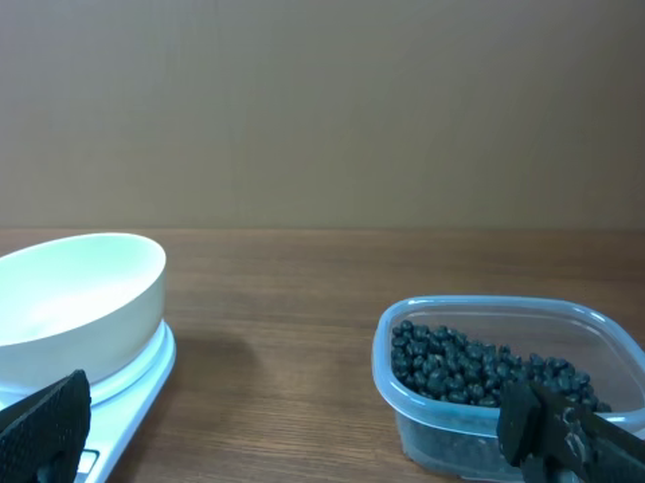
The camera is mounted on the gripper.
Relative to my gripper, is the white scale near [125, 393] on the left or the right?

left

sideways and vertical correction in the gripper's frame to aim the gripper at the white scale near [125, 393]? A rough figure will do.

left: 133 mm and down: 169 mm

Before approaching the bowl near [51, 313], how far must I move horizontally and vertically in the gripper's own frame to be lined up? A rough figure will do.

left: 227 mm and down: 151 mm

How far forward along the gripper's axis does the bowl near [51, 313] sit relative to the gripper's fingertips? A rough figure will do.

around 254 mm

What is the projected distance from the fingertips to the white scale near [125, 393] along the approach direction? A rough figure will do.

around 175 mm

